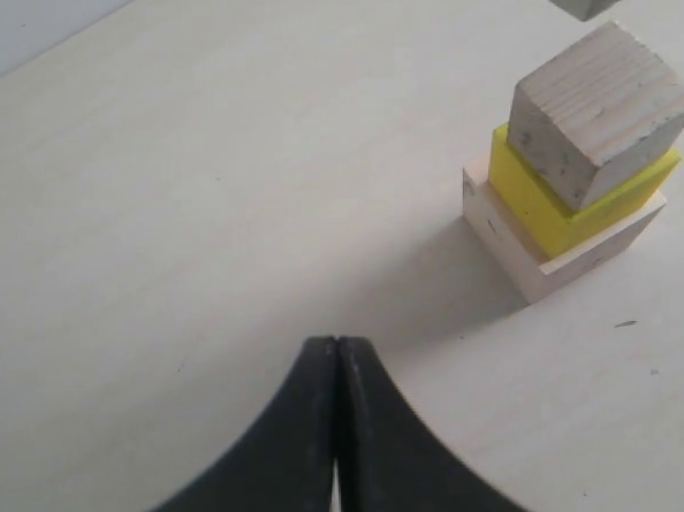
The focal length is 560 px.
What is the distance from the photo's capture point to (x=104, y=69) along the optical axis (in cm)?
53.6

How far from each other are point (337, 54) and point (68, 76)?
0.266 metres

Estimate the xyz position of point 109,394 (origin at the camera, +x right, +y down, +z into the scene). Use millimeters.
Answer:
(-173, 103, 430)

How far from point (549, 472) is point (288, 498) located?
1.111 ft

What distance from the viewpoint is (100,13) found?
1.812ft

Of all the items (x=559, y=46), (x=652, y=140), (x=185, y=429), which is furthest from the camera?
(x=559, y=46)

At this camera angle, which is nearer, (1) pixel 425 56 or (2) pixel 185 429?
(2) pixel 185 429

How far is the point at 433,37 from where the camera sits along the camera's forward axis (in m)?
0.475

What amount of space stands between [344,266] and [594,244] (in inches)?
6.95

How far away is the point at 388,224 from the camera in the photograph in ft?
1.408

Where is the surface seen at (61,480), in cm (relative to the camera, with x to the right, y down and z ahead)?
(-20.1, 16.1, 41.7)

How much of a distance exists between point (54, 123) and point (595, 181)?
1.589ft

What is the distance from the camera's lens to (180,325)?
0.437 m

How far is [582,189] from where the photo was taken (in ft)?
0.787

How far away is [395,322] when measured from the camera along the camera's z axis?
1.329ft

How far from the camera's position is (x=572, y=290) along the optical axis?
15.30 inches

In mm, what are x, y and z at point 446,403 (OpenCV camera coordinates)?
(69, 97, 382)

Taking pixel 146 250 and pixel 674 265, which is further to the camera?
pixel 146 250

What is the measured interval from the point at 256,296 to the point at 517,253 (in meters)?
0.195

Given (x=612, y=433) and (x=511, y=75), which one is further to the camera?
(x=511, y=75)

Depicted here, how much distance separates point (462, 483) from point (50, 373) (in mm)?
450

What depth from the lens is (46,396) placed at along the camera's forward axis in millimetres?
440

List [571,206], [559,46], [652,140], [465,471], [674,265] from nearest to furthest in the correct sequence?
[465,471] → [652,140] → [571,206] → [674,265] → [559,46]
